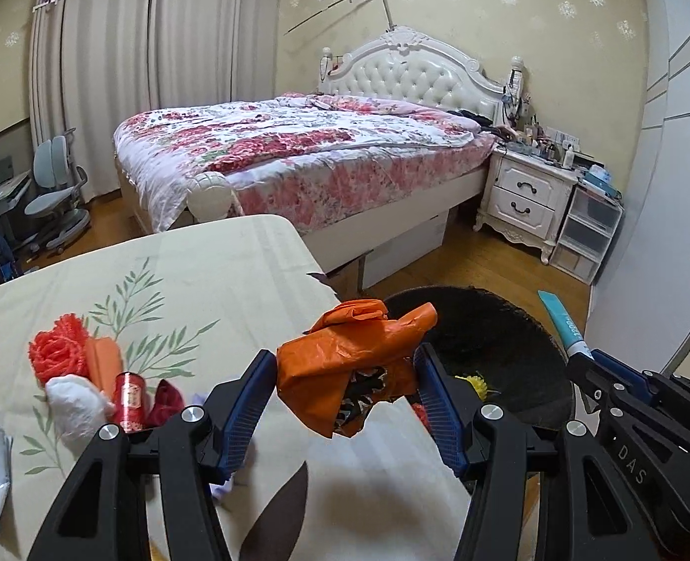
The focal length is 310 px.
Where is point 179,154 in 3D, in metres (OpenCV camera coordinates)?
(-0.422, -0.321, 0.650)

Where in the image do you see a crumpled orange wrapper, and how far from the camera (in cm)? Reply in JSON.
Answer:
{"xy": [350, 367], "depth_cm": 10.1}

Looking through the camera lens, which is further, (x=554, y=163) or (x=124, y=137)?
(x=554, y=163)

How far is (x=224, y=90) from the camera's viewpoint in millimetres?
2393

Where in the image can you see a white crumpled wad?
[76,409]

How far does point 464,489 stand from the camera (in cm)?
14.2

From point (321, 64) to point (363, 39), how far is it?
0.523 metres

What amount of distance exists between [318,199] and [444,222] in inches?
37.64

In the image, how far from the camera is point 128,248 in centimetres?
31.1

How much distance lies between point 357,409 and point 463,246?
168.1 cm

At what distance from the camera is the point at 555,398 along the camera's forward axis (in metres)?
0.272

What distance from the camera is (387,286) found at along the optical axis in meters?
1.316

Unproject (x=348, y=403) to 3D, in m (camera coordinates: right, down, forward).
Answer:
(0.001, 0.045, 0.106)

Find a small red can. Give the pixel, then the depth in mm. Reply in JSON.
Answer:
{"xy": [130, 399], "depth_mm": 141}

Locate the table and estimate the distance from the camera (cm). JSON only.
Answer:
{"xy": [220, 262], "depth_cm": 29.7}

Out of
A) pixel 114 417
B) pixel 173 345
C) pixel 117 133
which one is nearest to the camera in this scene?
pixel 114 417

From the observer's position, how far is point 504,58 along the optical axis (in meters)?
1.467

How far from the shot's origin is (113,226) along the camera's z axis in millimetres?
1704

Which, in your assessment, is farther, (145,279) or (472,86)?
(472,86)

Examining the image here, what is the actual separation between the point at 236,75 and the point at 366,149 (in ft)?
8.199

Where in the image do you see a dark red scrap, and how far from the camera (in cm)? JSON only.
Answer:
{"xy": [165, 404], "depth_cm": 14.7}

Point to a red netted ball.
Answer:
[58,354]

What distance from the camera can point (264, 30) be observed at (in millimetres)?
2272
